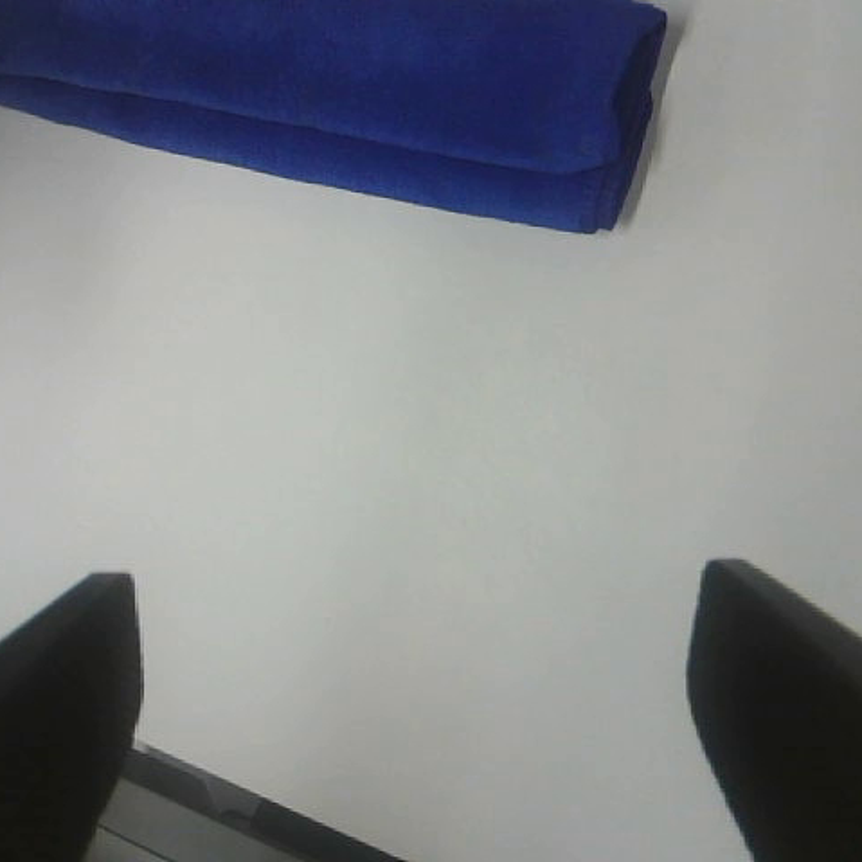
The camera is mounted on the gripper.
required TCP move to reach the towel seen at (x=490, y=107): right: 0.036 m, then up: 0.054 m, then forward: 0.251 m
